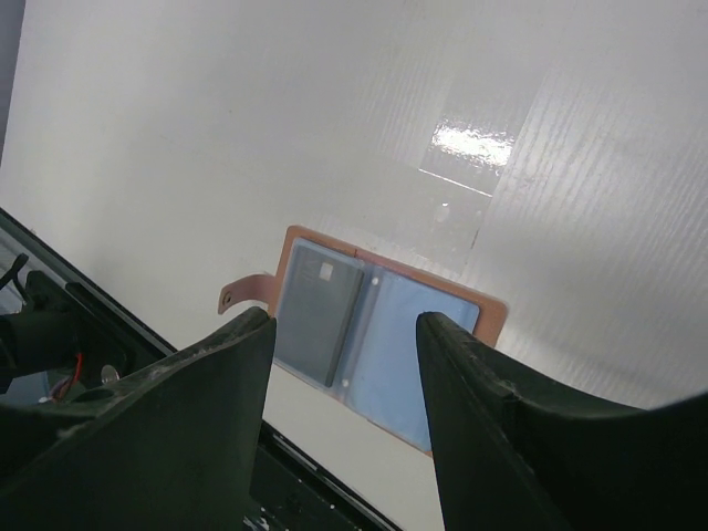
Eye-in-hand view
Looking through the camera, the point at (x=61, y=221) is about 470 mm away.
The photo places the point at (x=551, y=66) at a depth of 229 mm.
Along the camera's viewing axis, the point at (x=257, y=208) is 331 mm out.
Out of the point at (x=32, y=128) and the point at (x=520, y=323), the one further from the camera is the point at (x=32, y=128).
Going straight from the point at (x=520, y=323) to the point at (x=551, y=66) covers 139 mm.
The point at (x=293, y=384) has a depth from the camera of 320 mm.
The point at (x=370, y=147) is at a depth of 283 mm.
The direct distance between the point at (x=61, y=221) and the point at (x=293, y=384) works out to 341 mm.
